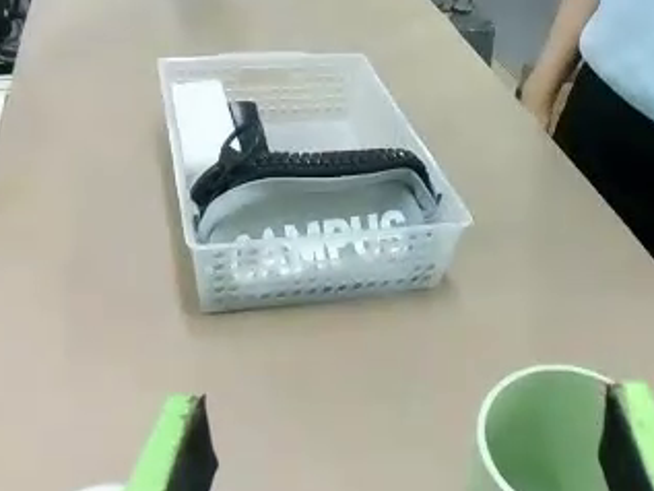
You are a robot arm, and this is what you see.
Tell me the distance from the camera to the grey pouch near [316, 207]. Answer in centimetres. Leave out the unit.
55
From the camera's point of view, is pixel [366, 308] or pixel [426, 110] farther away?
pixel [426, 110]
Tell me how far into the scene the basket near [329, 269] sits, measured from the camera. Answer in centimetres. Leave out the unit.
54
Could you estimate how far pixel [362, 242] is from the camera? Answer in centimetres. Leave out the unit.
53
Can you tell me which is farther away, pixel [423, 461] or pixel [537, 234]?
pixel [537, 234]
